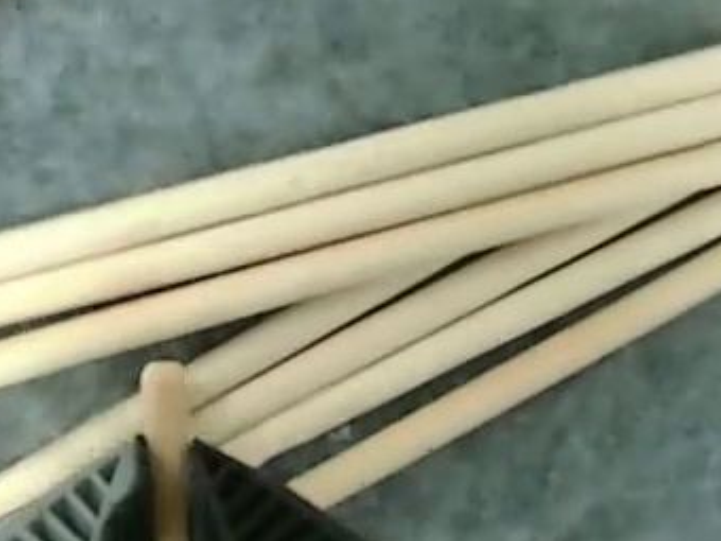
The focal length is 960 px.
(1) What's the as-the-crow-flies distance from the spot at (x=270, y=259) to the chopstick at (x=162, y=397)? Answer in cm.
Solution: approximately 2.2cm
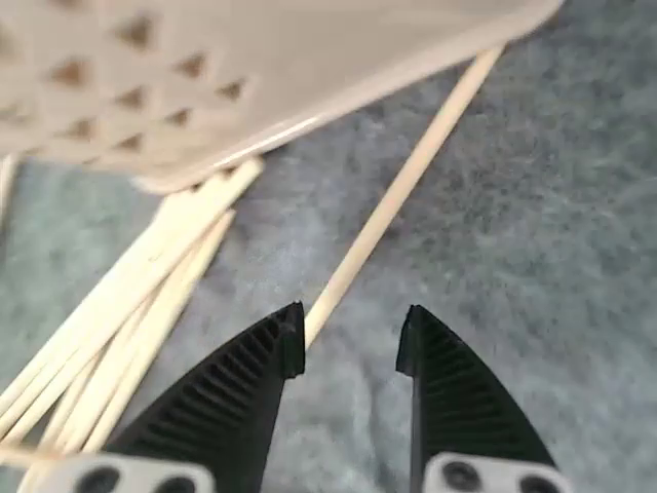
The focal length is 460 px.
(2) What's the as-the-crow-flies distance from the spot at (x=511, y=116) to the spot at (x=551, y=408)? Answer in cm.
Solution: approximately 8.1cm
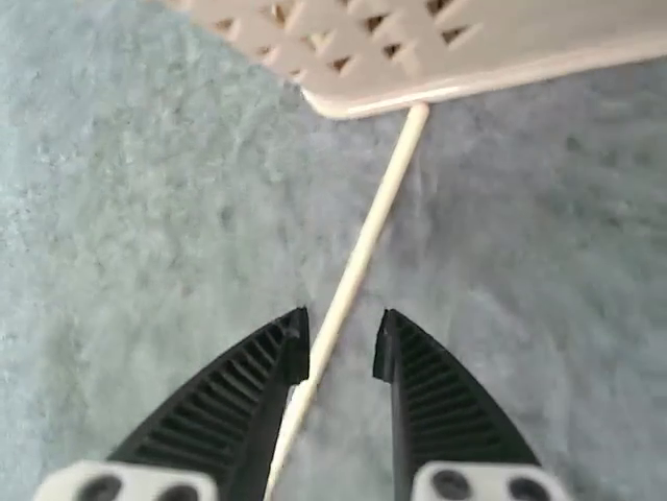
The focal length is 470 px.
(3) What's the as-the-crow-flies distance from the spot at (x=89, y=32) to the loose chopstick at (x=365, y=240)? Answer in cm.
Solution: approximately 18.2cm
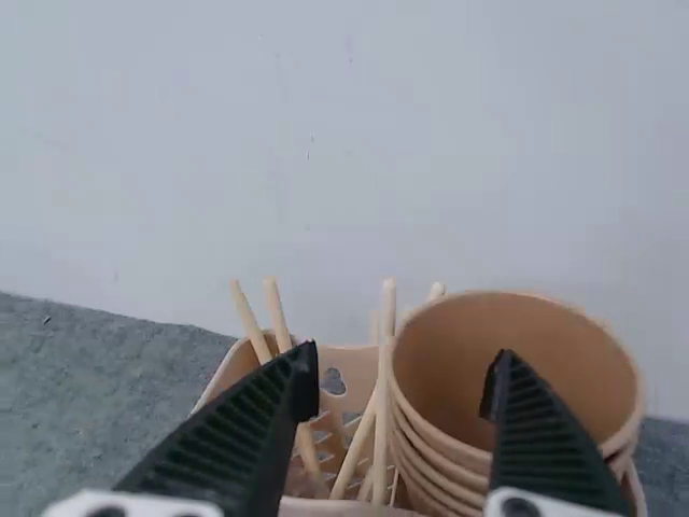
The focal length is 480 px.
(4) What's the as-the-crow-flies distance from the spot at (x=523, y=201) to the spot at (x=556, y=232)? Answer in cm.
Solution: approximately 3.0cm
